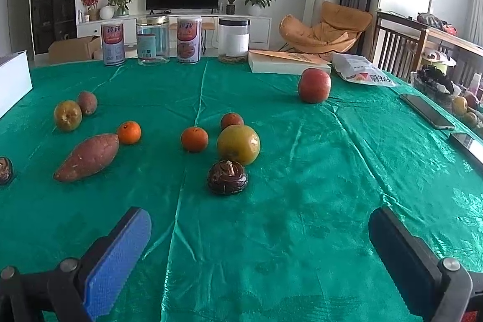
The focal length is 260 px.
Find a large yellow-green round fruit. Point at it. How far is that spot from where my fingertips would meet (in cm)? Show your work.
Where the fingertips would meet: at (260, 205), depth: about 12.9 cm
Large yellow-green round fruit: at (239, 143), depth: about 27.9 cm
Ahead = object depth - fingertip depth = 27.9 - 12.9 = 15.0 cm
Right of the fingertips: about -2.2 cm
Down from the fingertips: about -2.6 cm
Distance = sqrt(ahead^2 + right^2 + down^2) = sqrt(15.0^2 + (-2.2)^2 + (-2.6)^2) = 15.4 cm
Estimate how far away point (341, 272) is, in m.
0.185
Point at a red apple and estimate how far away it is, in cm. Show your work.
Location: (316, 81)
Edge pixels: (311, 102), (318, 68)
Size in pixels = sqrt((318 - 311)^2 + (102 - 68)^2) = 35 px
True size: about 6.3 cm
Distance from the camera = focal length * true size / size in pixels = 260 * 6.3 / 35 = 46.8 cm
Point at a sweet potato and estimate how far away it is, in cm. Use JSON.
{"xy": [92, 155], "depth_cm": 24.0}
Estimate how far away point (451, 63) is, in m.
1.613
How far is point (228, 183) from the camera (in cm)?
24.8
